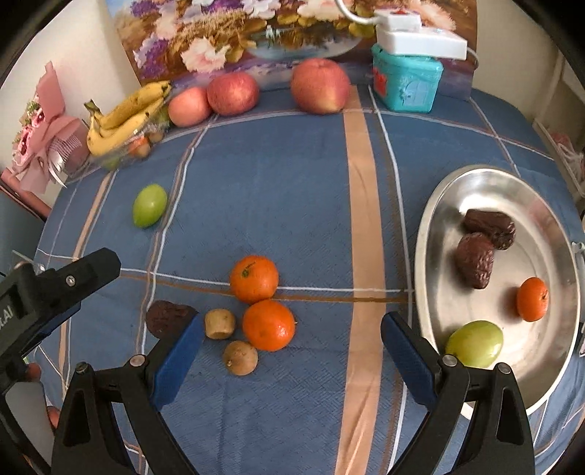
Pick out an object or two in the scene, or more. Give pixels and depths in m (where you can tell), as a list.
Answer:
- longan [240, 357]: 0.136 m
- flower painting [219, 37]
- pink bouquet [44, 128]
- steel plate [424, 238]: 0.131 m
- teal box [406, 84]: 0.182 m
- green fruit [474, 344]

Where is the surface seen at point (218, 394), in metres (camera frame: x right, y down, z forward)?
(-0.058, 0.113, 0.144)

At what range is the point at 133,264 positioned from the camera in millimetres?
206

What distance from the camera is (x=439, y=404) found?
0.144 feet

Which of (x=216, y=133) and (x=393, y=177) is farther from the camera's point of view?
(x=216, y=133)

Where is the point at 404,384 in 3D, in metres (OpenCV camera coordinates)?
(0.080, 0.095, 0.124)

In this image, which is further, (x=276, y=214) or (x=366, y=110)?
(x=366, y=110)

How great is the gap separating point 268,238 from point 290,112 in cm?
17.6

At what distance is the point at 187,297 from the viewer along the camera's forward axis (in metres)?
0.18

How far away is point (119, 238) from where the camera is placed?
0.746 ft

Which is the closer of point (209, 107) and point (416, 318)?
point (416, 318)

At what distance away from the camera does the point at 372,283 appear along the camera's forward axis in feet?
0.52

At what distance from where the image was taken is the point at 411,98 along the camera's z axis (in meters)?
0.20

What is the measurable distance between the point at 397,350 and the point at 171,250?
209mm

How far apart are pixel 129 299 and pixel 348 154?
27.1 centimetres

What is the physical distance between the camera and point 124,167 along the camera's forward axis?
0.29m

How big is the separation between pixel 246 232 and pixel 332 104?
6.91 inches

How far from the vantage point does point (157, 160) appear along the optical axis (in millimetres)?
267
